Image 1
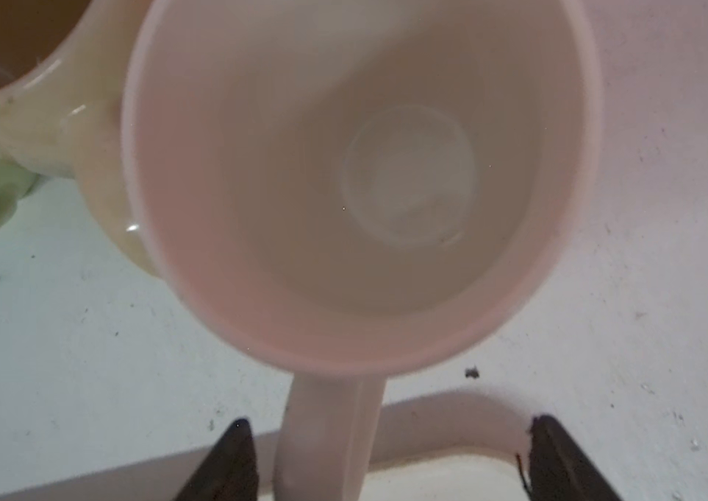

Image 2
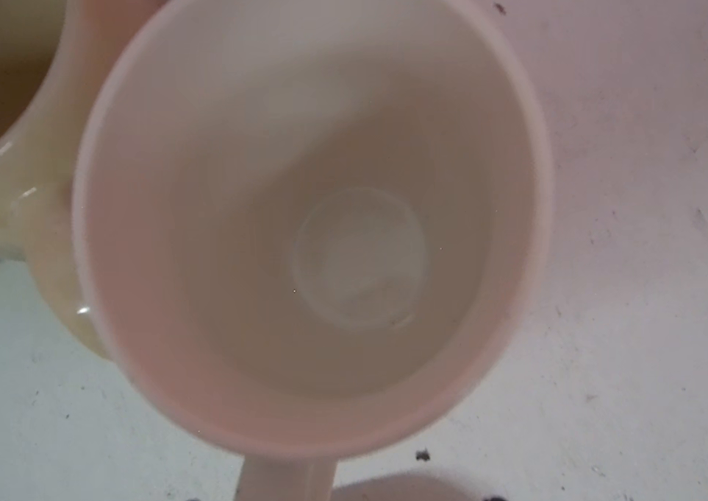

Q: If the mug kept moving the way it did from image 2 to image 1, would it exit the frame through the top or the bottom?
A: the top
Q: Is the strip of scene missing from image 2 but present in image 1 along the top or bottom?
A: bottom
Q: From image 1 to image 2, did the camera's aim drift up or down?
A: up
